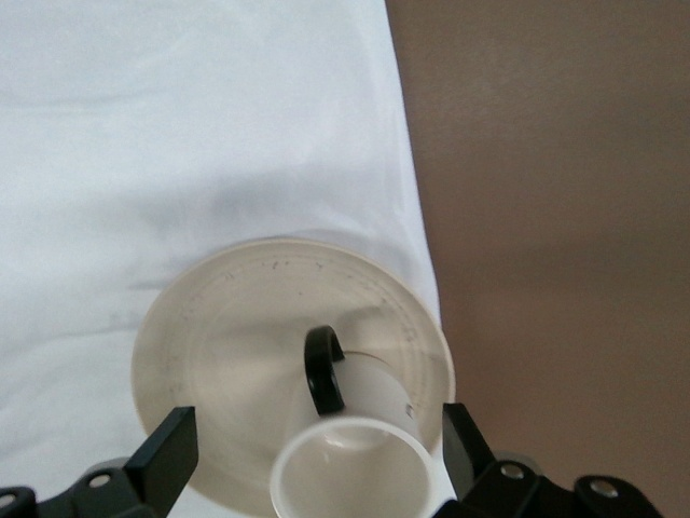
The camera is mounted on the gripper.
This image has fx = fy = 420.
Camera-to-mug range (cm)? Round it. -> roughly 31 cm
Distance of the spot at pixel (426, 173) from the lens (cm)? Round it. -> roughly 28 cm
